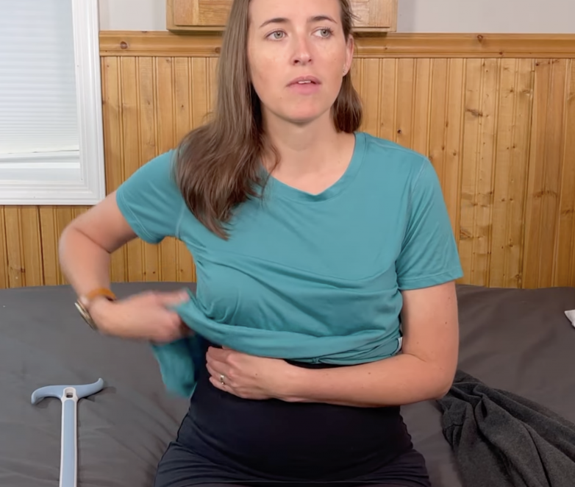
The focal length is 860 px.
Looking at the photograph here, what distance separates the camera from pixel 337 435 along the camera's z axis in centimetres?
123

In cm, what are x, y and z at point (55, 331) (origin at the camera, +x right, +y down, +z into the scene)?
(-56, 21, 207)

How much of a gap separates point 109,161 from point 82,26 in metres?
0.42

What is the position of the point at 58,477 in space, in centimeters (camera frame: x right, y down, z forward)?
(-37, 38, 139)

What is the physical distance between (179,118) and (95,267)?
1352 mm

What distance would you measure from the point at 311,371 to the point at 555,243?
1.82 m

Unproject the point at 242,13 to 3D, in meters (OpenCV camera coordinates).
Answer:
(-0.07, -0.35, 1.32)

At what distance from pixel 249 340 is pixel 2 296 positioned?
126 centimetres

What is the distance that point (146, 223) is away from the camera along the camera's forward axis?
1.41 m

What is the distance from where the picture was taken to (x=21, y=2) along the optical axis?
2.73 metres

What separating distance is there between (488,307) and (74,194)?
53.0 inches

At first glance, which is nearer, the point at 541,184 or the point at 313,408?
the point at 313,408

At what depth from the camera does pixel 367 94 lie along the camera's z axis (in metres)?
2.69

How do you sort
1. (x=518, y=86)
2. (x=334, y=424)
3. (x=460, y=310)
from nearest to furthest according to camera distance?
(x=334, y=424) < (x=460, y=310) < (x=518, y=86)

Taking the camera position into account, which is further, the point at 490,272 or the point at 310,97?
the point at 490,272

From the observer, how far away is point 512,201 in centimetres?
278

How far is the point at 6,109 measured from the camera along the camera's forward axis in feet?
9.25

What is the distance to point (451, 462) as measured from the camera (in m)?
1.47

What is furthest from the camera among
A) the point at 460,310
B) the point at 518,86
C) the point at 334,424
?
the point at 518,86

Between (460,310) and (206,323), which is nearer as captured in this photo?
(206,323)

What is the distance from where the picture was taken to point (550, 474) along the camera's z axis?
4.25 feet

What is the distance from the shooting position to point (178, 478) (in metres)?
1.23

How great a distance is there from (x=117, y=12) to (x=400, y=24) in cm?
87
